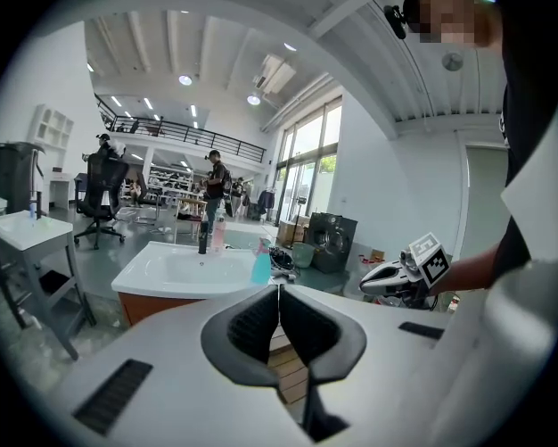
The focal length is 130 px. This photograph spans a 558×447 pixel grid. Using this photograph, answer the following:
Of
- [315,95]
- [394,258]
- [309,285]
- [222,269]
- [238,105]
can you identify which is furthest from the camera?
[238,105]

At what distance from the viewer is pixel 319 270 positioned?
2026mm

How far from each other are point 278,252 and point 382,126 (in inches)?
103.33

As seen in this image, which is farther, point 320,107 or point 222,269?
point 320,107

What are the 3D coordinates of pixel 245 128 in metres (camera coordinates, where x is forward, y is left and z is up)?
(5.921, 1.706, 4.862)

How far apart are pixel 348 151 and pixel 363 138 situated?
1.340 feet

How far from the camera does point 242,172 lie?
7234mm

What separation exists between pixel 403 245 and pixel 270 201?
178.92 inches

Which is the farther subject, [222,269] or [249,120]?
[249,120]

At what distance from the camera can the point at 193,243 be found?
1.981 meters

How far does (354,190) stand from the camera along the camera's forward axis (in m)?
2.450

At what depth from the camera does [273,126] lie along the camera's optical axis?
591.2 centimetres

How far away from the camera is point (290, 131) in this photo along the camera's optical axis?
5500mm

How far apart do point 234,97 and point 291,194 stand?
233.42 inches

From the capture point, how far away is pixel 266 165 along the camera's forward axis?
639.1 cm

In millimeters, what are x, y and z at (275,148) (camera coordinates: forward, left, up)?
(5810, 145, 3495)

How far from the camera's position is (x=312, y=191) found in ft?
12.922

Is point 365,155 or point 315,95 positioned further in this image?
point 315,95

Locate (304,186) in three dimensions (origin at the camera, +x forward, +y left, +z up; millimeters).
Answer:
(4323, -838, 1235)

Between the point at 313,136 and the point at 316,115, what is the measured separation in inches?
34.87

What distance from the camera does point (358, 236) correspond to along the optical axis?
2.301 meters

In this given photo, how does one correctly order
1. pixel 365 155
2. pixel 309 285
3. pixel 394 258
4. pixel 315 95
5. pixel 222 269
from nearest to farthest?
pixel 222 269 → pixel 309 285 → pixel 394 258 → pixel 365 155 → pixel 315 95

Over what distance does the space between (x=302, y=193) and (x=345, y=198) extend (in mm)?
1895
